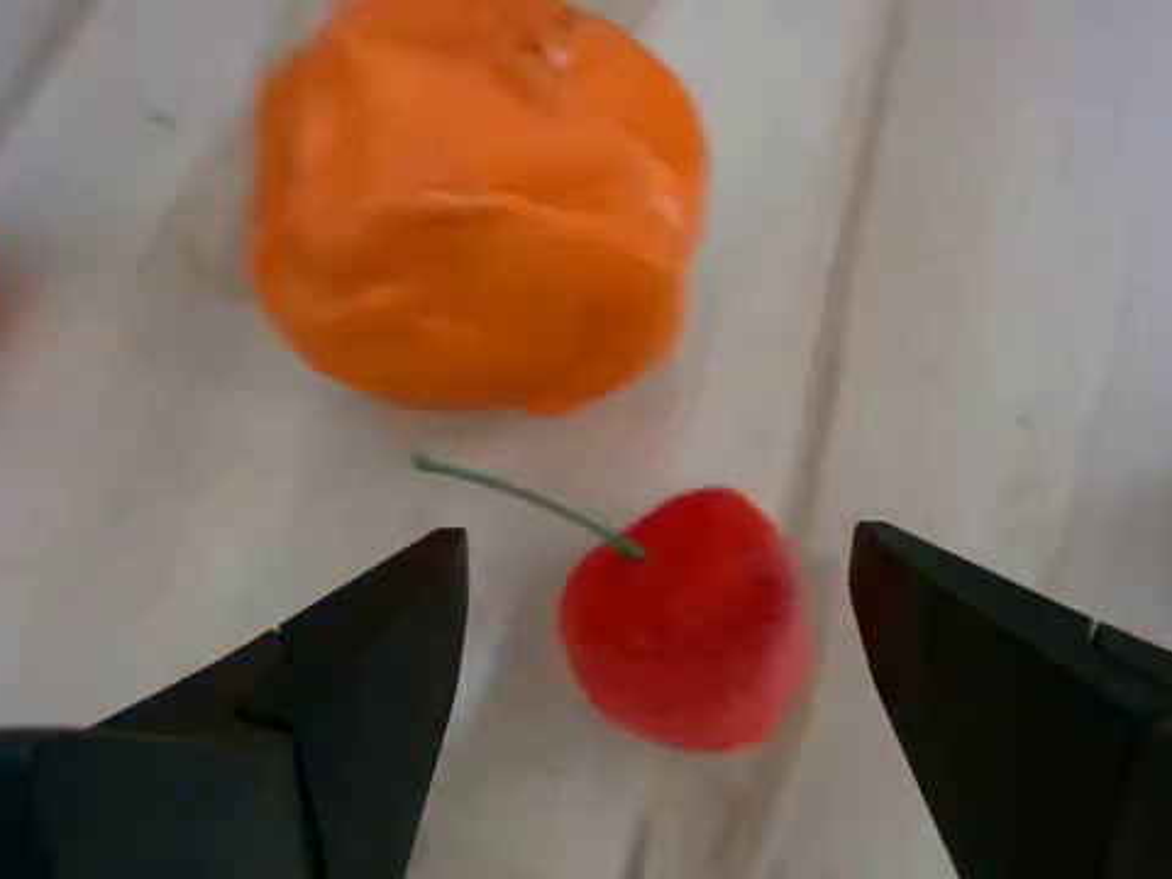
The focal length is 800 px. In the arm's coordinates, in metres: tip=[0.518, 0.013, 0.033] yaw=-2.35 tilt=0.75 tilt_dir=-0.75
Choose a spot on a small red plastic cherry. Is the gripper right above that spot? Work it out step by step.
Small red plastic cherry: at (684, 618)
Going straight down, the gripper lands at: (675, 580)
Offset right in the picture ~ 0.001 m
Offset up in the picture ~ -0.005 m
Picture right, in the arm's axes = (cos(yaw), sin(yaw)) = (cos(-2.35), sin(-2.35)) = (-0.703, -0.711)
Picture up, in the arm's axes = (-sin(yaw), cos(yaw)) = (0.711, -0.703)
Move = offset right * picture right + offset up * picture up = 0.001 * (-0.703, -0.711) + (-0.005) * (0.711, -0.703) = (-0.004, 0.003) m
New position = tip + move = (0.518, 0.013) + (-0.004, 0.003) = (0.514, 0.016) m
Length of the move = sqrt((-0.004)**2 + 0.003**2) = 0.005 m
Lined up (within 0.02 m)? 0.005 < 0.02, so yes
